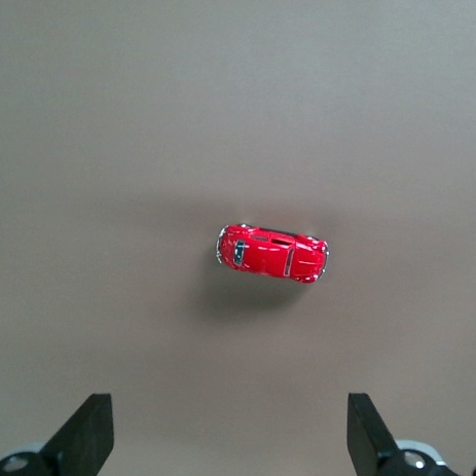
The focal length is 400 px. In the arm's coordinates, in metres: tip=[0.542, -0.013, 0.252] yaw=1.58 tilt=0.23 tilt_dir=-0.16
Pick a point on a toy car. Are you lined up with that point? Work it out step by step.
Toy car: at (251, 249)
Spot straight below the gripper: (253, 245)
Error right in the image ≈ -0.002 m
Error up in the image ≈ -0.004 m
Image right, in the arm's axes = (cos(yaw), sin(yaw)) = (cos(1.58), sin(1.58)) = (-0.009, 1.000)
Image up, in the arm's axes = (-sin(yaw), cos(yaw)) = (-1.000, -0.009)
Move = error right * image right + error up * image up = -0.002 * (-0.009, 1.000) + (-0.004) * (-1.000, -0.009) = (0.004, -0.002) m
New position = tip + move = (0.542, -0.013) + (0.004, -0.002) = (0.546, -0.015) m
Length of the move = sqrt(0.004^2 + (-0.002)^2) = 0.004 m
Lined up (within 0.02 m)? 0.004 < 0.02, so yes
